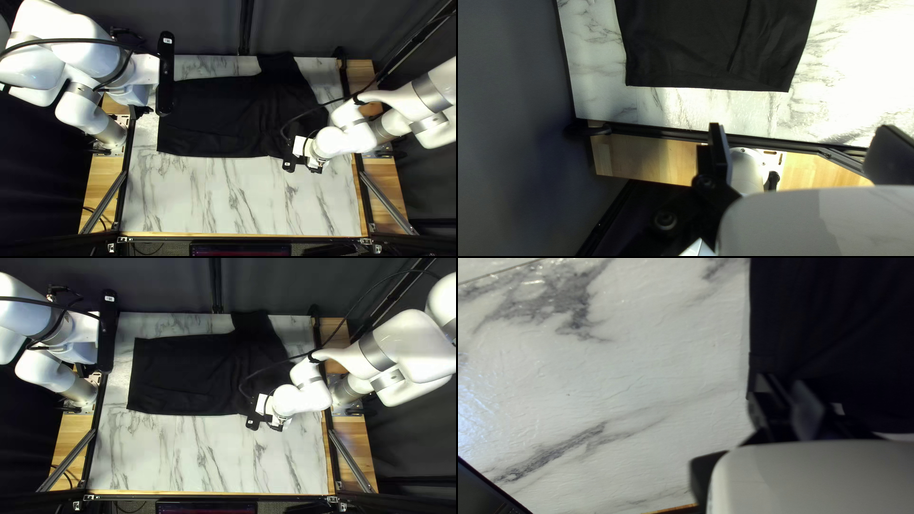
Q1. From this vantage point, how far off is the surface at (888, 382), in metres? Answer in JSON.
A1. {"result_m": 0.182}

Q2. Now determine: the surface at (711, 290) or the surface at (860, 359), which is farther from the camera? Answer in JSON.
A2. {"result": "surface at (860, 359)"}

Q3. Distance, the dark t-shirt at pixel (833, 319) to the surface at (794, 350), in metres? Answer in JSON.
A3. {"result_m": 0.028}

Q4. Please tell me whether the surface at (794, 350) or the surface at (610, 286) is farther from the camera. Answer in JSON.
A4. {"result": "surface at (794, 350)"}

